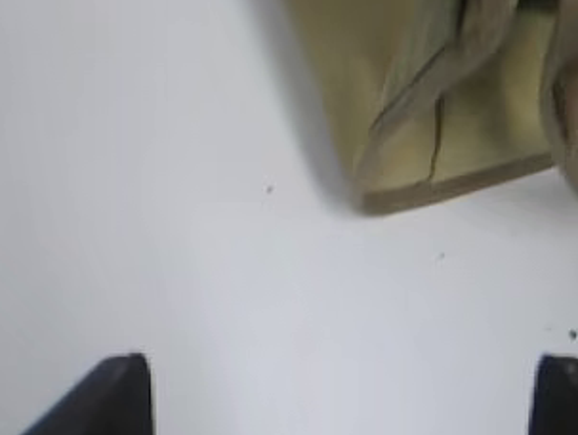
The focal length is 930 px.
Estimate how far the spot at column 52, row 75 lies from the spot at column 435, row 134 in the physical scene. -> roughly 0.171 metres
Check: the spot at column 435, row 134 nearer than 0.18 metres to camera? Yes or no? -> no
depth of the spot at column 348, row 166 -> roughly 0.387 metres
